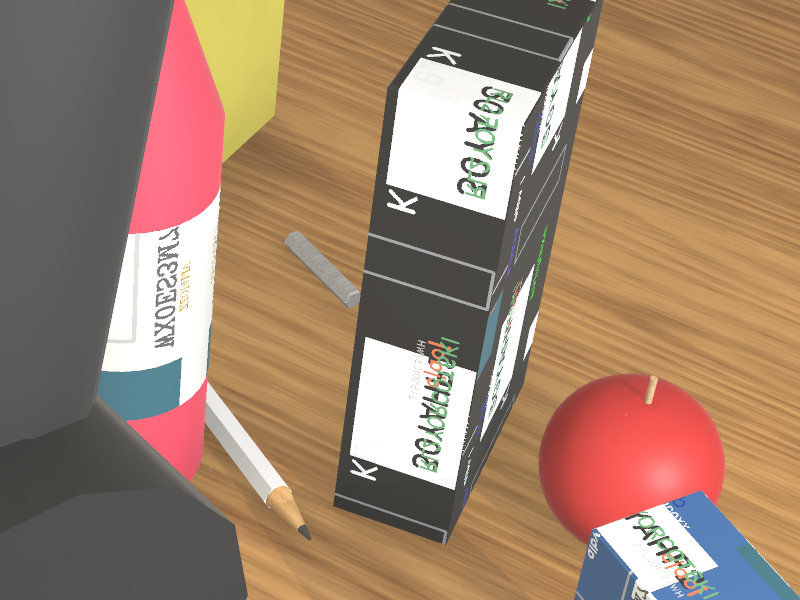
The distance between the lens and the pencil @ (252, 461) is 63 centimeters.
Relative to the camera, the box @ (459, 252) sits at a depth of 56 centimeters.
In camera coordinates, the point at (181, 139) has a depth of 54 centimeters.
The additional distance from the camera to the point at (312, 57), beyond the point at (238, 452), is 22 centimeters.
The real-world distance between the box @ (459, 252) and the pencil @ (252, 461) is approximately 12 centimeters.
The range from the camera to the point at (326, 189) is 78 centimeters.
